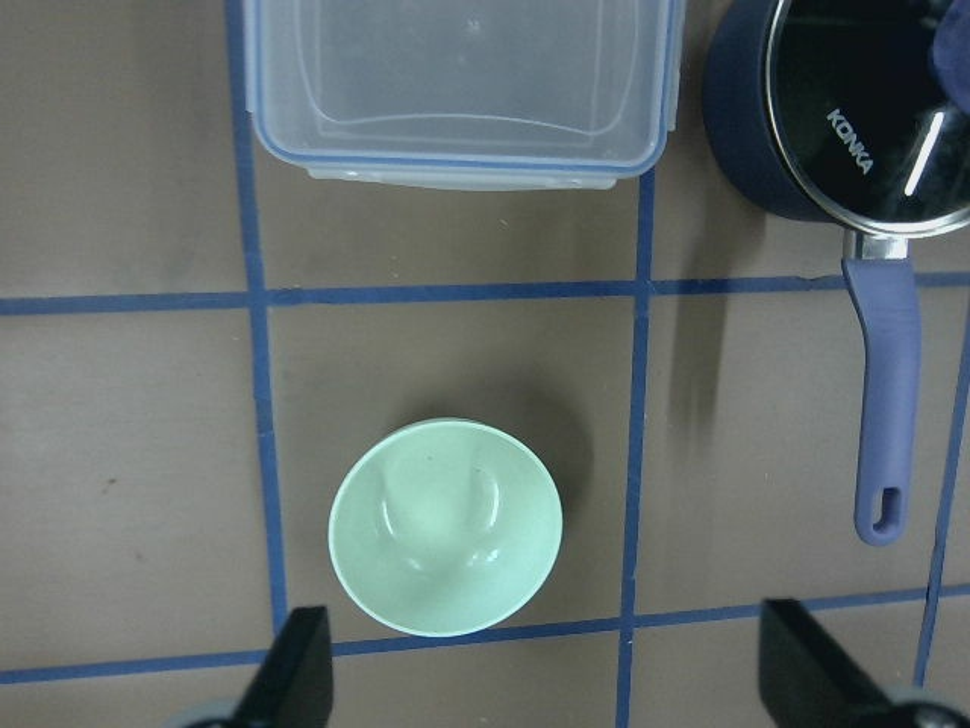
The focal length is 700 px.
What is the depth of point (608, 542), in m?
0.483
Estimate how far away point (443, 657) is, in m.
0.486
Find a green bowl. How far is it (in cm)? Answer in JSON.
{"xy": [446, 516], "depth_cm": 45.8}
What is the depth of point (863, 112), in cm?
34.9
